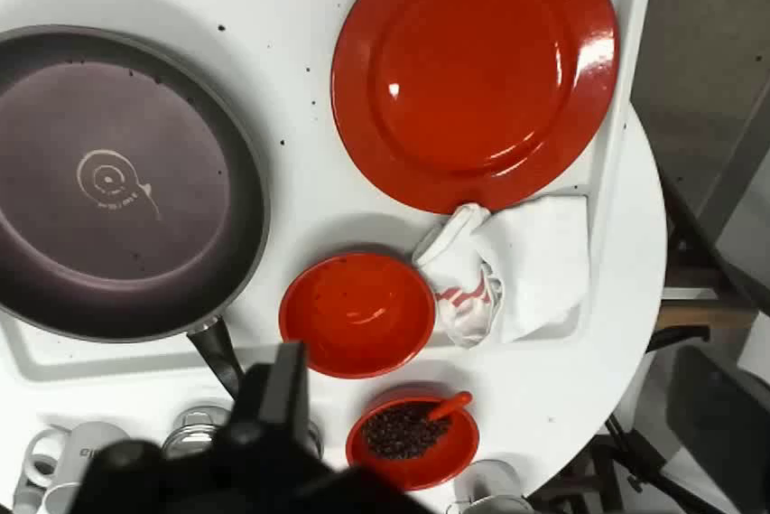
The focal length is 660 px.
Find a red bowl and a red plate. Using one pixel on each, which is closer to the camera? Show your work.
Red bowl: pixel (358, 300), depth ≈ 73.6 cm
Red plate: pixel (475, 59), depth ≈ 59.4 cm
Comparison: 59.4 < 73.6
Closer: red plate
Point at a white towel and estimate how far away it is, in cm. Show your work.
Pixel: (503, 262)
Opposite edges: (426, 279), (589, 263)
Size in pixels = √((589 - 426)² + (279 - 263)²) = 164 px
Actual size ≈ 18.3 cm
Distance from the camera = focal length · actual size / size in pixels = 660 · 18.3 / 164 = 73.6 cm
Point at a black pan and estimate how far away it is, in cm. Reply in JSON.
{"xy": [90, 199], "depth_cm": 65.0}
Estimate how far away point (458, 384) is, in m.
0.825
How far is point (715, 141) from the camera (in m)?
1.462
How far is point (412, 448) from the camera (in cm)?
88.5
